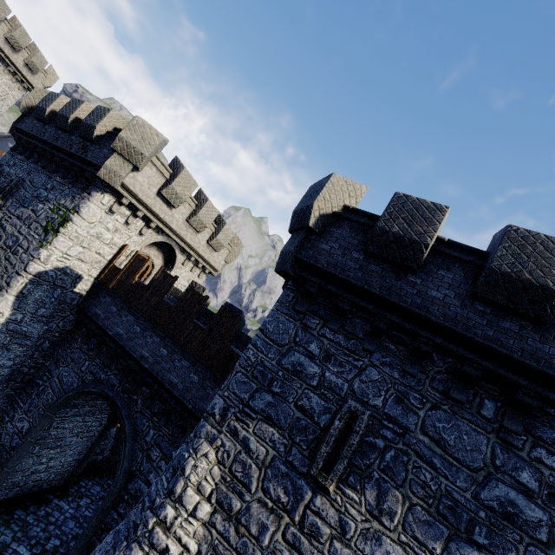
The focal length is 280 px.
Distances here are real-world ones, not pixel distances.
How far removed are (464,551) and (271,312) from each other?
612cm

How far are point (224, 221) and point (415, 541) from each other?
17.3 meters

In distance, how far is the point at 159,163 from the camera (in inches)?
537

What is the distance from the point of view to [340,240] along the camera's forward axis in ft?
25.3

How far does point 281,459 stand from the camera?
642 centimetres

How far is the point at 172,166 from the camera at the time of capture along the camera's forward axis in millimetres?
14547

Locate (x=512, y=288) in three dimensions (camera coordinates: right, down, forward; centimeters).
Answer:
(487, 23, 576)

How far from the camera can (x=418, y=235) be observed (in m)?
6.63

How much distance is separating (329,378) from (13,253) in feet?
47.5

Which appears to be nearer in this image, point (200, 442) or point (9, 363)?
point (200, 442)

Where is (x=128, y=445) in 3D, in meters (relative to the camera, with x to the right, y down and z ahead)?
(-5.71, 6.44, 10.65)

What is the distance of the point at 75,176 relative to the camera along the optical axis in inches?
518

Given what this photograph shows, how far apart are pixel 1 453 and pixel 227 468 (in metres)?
12.7

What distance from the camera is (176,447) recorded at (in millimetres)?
10320

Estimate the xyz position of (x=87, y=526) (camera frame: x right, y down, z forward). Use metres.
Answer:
(-6.75, 8.84, 9.84)

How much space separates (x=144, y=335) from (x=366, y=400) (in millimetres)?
9683

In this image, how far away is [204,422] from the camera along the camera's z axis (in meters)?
7.25

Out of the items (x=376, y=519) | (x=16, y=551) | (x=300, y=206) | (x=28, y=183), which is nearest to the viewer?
(x=376, y=519)

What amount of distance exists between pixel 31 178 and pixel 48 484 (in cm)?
1563

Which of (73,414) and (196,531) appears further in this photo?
(73,414)

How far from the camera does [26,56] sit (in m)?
27.5

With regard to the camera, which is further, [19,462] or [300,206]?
[19,462]

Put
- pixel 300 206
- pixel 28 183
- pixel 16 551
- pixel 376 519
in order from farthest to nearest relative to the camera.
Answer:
pixel 28 183 > pixel 16 551 > pixel 300 206 > pixel 376 519
